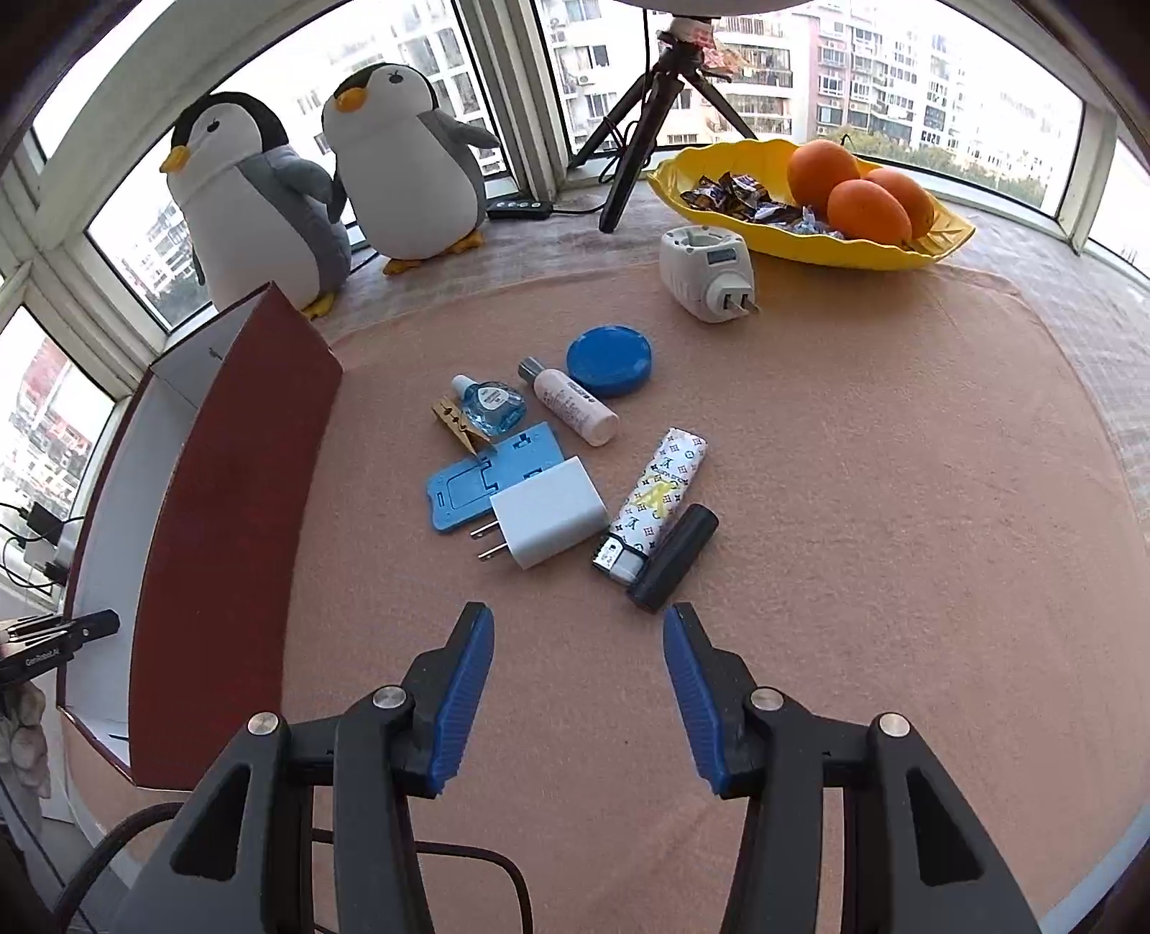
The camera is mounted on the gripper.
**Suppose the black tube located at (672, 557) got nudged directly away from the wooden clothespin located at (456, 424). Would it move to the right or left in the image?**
right

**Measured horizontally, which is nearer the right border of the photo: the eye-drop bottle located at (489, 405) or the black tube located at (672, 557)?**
the black tube

